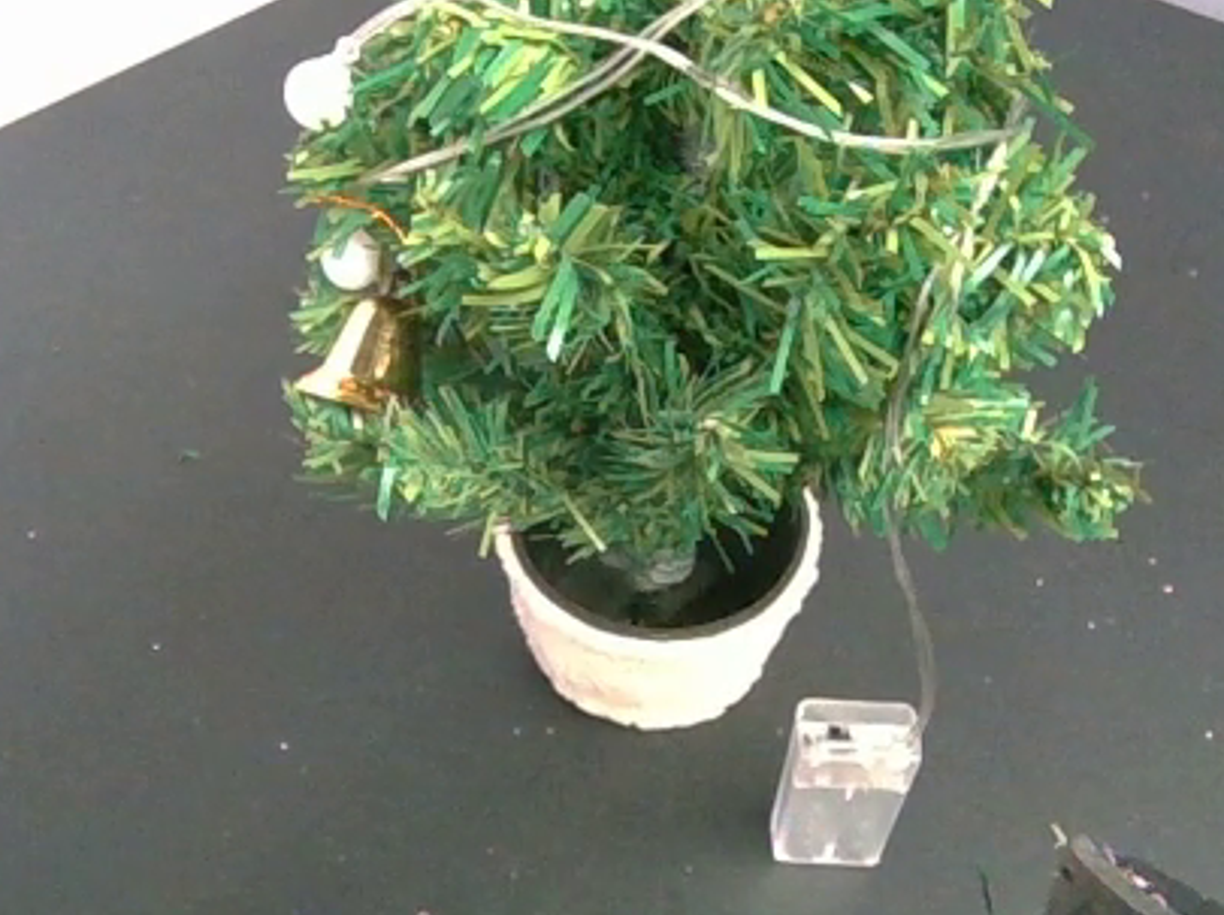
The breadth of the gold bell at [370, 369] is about 0.02 metres.
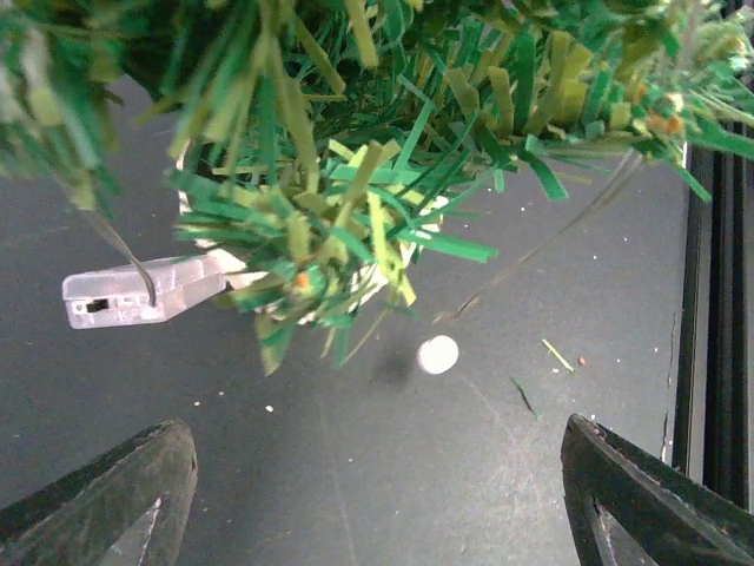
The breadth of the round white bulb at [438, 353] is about 0.02 metres.
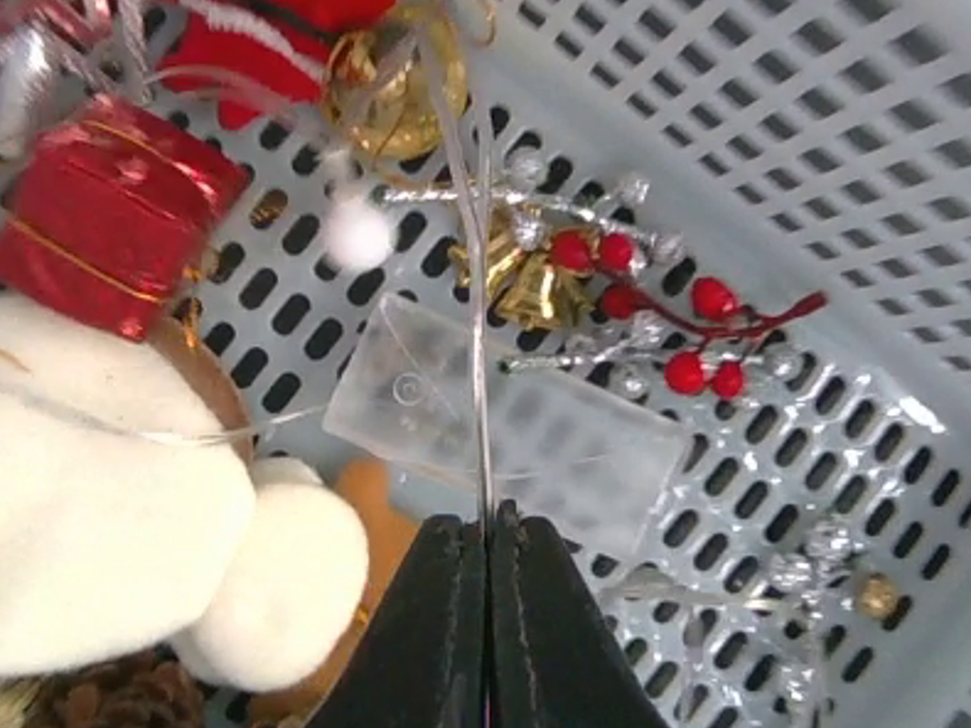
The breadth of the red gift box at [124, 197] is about 0.04 metres.
